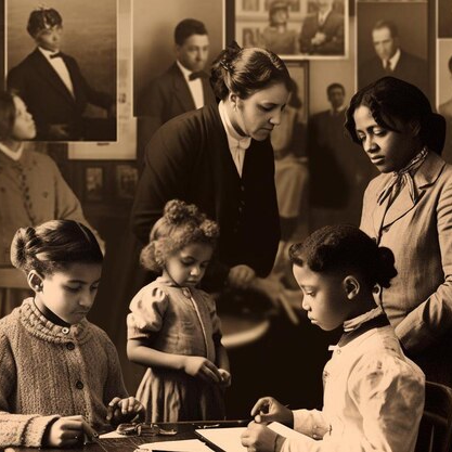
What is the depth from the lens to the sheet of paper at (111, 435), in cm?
237.9
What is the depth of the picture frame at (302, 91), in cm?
411.3
